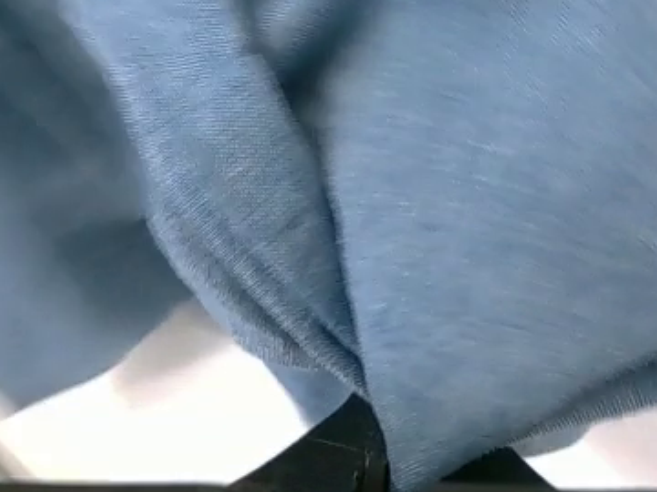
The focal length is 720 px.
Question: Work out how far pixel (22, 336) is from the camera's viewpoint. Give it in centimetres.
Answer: 31.5 cm

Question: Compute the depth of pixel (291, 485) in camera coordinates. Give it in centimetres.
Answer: 7.8 cm

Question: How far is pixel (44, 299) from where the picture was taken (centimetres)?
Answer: 30.6 cm

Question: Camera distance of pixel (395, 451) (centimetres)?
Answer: 8.8 cm

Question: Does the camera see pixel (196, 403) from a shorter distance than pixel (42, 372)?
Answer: no

